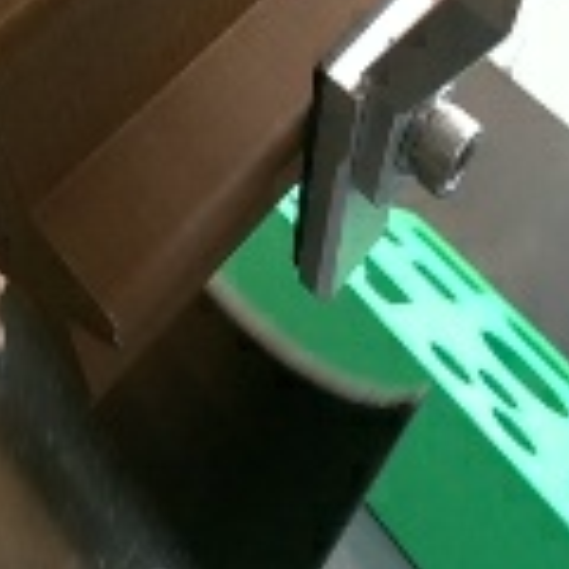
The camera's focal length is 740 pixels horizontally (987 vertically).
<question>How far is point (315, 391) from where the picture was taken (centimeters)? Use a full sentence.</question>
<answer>The depth of point (315, 391) is 18.5 cm.</answer>
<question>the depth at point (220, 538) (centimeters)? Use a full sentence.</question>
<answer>Point (220, 538) sits 19.8 cm from the camera.</answer>
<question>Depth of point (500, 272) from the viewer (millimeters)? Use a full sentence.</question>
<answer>The range from the camera to point (500, 272) is 590 mm.</answer>
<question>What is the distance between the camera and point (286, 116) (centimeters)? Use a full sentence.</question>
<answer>The camera is separated from point (286, 116) by 12.5 cm.</answer>
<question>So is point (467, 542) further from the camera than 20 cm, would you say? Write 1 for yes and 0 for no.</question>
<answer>1</answer>
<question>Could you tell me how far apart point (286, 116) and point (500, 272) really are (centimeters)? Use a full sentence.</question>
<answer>The real-world distance between point (286, 116) and point (500, 272) is approximately 49.3 cm.</answer>
